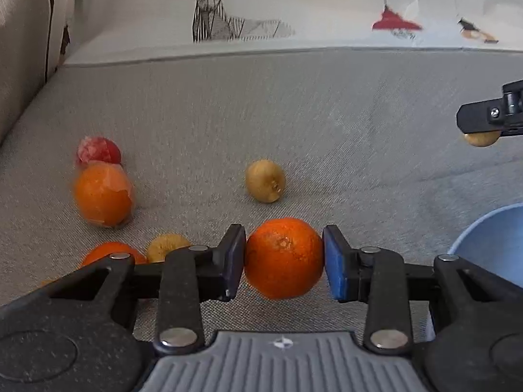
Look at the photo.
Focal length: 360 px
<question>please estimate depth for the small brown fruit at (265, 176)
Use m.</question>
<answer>0.222 m</answer>
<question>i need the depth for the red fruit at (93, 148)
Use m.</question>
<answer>0.219 m</answer>
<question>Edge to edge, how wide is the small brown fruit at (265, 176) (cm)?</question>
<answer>2.5 cm</answer>
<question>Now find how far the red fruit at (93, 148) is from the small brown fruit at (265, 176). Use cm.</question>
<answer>11.9 cm</answer>
